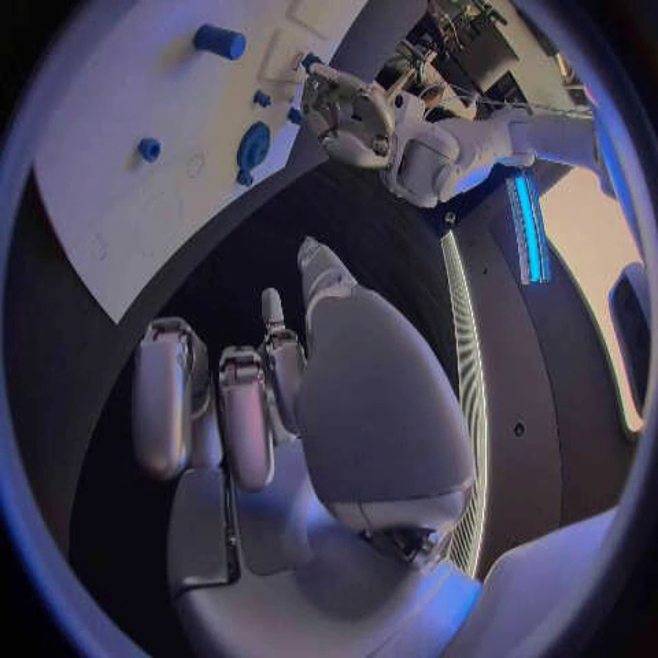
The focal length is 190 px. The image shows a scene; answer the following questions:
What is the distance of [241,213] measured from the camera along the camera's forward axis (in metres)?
0.33

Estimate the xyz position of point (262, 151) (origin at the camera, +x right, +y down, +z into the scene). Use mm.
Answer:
(-88, -207, 215)

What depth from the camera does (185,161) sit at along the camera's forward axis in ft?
0.41

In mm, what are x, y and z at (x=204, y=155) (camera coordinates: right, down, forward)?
(-131, -153, 146)

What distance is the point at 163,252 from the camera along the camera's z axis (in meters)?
0.17

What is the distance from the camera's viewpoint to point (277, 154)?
0.967ft

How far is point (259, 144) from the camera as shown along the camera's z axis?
7.93 inches

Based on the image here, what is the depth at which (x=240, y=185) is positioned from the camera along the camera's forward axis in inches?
10.02

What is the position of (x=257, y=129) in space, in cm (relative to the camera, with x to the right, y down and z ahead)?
(-8.8, -21.3, 18.3)

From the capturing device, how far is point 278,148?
0.929 ft

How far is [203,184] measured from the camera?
17.4 centimetres

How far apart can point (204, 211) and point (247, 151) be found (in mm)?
89

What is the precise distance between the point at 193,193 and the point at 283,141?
205 millimetres

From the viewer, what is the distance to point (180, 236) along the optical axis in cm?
18.7
